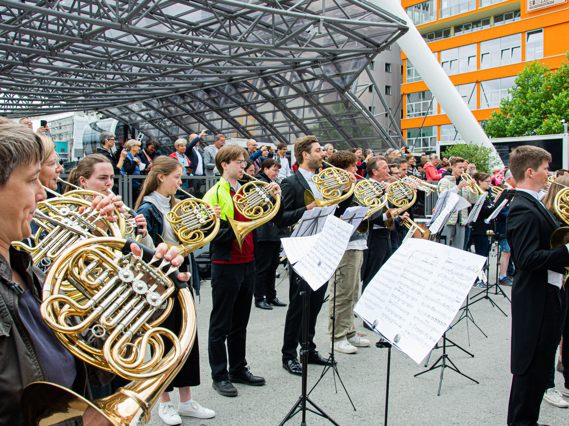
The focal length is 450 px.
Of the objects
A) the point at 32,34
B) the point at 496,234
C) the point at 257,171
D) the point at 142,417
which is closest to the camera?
the point at 142,417

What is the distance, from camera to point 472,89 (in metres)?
38.7

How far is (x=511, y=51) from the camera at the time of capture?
123ft

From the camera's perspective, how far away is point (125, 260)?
1.54 m

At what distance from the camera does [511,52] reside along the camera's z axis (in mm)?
37583

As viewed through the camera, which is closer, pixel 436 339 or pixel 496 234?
pixel 436 339

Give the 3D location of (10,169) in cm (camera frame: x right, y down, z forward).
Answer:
(-77, -12, 125)

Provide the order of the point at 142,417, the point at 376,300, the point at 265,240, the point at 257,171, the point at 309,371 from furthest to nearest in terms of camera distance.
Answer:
1. the point at 257,171
2. the point at 265,240
3. the point at 309,371
4. the point at 376,300
5. the point at 142,417

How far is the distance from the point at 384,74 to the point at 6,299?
49.9 m

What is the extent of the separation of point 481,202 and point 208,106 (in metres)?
22.1

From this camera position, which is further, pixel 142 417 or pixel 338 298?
pixel 338 298

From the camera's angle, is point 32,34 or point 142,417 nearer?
point 142,417

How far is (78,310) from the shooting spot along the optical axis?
1.39 meters

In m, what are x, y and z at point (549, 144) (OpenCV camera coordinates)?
(8.55, -2.21, 14.70)

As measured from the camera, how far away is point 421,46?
1982 centimetres

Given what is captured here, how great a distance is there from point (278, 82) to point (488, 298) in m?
18.4

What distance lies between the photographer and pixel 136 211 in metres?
3.85

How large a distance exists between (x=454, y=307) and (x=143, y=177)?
734 centimetres

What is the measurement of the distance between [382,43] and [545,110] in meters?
15.1

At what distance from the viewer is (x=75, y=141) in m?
21.1

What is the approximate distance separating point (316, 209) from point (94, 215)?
2.00 m

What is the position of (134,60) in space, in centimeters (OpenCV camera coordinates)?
(-602, -610, 1798)

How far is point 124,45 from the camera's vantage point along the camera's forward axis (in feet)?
47.3
